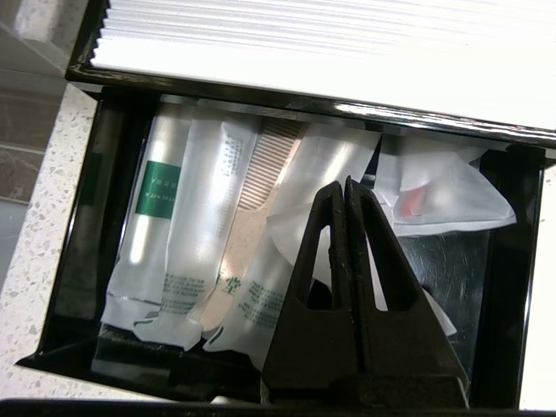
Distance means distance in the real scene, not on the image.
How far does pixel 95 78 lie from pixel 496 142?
0.557 feet

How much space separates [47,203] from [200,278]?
12.1cm

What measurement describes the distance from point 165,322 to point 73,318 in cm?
5.0

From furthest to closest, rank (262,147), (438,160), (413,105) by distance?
(262,147) > (438,160) > (413,105)

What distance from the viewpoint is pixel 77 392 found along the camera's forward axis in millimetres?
212

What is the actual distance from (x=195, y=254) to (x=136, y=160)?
0.07m

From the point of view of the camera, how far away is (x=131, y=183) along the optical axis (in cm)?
20.8

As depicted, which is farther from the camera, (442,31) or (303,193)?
(303,193)

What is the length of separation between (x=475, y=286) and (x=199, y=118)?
162 mm

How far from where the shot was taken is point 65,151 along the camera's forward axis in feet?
0.79

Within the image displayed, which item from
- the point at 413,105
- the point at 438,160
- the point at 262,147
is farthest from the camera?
the point at 262,147

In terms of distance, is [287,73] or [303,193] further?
[303,193]

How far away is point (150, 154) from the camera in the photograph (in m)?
0.20

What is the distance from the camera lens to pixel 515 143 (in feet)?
0.46

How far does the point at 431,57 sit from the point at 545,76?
46mm

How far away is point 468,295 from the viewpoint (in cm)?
17.9

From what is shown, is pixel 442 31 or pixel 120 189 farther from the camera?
pixel 120 189

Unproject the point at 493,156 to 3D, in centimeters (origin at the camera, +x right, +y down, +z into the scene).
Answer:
(10.7, -2.6, 17.7)

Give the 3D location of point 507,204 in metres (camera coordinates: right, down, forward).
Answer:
(0.104, -0.002, 0.161)

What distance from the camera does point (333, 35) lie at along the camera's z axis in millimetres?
157

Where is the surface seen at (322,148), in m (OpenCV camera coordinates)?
(0.022, -0.030, 0.186)

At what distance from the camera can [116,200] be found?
0.21 m

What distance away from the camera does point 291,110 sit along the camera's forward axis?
0.504 feet
